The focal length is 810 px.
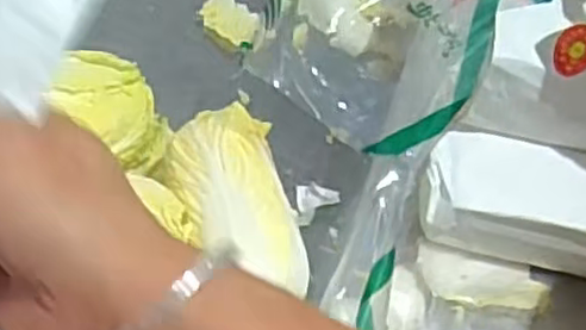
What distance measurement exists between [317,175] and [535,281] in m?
0.199

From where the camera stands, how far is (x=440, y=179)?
2.045 feet

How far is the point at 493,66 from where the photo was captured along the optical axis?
1.933ft

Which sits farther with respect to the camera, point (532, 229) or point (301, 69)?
point (532, 229)

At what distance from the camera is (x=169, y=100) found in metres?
0.732

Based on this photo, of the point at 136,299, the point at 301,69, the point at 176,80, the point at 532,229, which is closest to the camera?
the point at 136,299

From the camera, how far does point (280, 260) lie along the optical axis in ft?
1.805

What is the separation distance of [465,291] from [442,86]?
177 mm

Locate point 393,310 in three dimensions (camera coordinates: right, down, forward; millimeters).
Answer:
(76, 111, 624)

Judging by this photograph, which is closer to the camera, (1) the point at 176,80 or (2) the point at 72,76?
(2) the point at 72,76

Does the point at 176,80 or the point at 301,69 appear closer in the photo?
the point at 301,69

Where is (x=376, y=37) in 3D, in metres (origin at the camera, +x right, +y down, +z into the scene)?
(0.081, -0.124, 0.812)

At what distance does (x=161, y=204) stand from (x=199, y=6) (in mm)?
331

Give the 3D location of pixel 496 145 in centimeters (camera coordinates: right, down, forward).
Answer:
(15.4, -1.4, 63.9)

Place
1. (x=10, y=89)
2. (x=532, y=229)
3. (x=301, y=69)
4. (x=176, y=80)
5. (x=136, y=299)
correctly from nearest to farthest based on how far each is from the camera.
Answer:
(x=136, y=299) < (x=10, y=89) < (x=301, y=69) < (x=532, y=229) < (x=176, y=80)

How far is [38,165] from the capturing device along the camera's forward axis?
222mm

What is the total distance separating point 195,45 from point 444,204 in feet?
0.978

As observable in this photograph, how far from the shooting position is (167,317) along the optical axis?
21.5 cm

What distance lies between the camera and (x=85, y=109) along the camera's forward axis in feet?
2.034

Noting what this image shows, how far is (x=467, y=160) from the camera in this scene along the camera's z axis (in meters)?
0.629

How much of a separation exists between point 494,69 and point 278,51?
0.155 metres

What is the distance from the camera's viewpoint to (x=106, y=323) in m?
0.217

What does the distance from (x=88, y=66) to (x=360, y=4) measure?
0.307m
